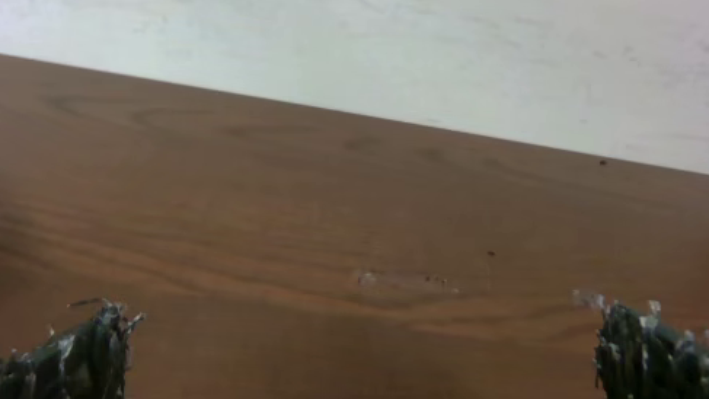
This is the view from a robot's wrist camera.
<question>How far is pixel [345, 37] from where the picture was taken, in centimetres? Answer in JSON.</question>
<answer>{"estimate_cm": 55.2}</answer>
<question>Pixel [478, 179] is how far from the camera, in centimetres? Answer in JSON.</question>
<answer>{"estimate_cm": 51.3}</answer>
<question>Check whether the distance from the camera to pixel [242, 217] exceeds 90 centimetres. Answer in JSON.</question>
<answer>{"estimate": false}</answer>
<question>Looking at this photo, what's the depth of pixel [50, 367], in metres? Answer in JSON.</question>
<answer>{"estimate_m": 0.076}</answer>
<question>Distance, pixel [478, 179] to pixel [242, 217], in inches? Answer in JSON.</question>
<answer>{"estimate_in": 10.2}</answer>
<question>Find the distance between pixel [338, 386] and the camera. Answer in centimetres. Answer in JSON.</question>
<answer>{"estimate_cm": 27.8}</answer>
